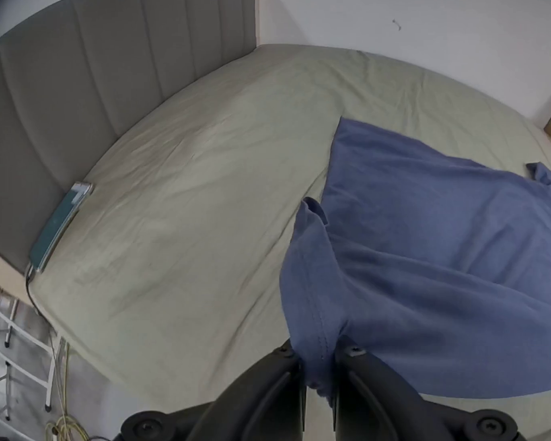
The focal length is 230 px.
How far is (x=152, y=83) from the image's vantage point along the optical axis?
0.44 metres

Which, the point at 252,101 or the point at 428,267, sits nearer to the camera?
the point at 428,267

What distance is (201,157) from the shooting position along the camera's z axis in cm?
32.1

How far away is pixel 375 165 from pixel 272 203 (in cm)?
15.4

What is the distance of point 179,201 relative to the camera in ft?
0.88

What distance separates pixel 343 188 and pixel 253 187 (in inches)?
4.17

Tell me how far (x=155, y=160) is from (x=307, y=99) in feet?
0.99

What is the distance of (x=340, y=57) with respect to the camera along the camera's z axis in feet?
2.17

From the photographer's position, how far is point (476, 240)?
0.21 meters

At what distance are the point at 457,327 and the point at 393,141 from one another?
28.2cm

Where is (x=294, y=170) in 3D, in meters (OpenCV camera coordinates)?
(0.023, -0.064, 0.285)

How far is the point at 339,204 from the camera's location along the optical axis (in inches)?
9.86

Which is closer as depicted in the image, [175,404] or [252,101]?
[175,404]

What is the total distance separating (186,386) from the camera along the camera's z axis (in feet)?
0.48

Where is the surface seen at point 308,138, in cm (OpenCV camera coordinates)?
(4.6, -12.3, 32.9)

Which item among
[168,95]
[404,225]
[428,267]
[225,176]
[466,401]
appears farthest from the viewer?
[168,95]

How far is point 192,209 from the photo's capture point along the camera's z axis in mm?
259

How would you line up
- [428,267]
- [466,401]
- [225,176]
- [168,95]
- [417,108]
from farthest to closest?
1. [168,95]
2. [417,108]
3. [225,176]
4. [428,267]
5. [466,401]

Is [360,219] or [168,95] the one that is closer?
[360,219]

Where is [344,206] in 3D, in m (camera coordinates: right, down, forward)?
(0.077, -0.017, 0.250)

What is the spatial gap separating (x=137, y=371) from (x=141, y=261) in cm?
11.2

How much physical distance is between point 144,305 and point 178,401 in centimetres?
9.3

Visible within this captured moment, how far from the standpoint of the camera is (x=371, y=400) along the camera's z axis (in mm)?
51
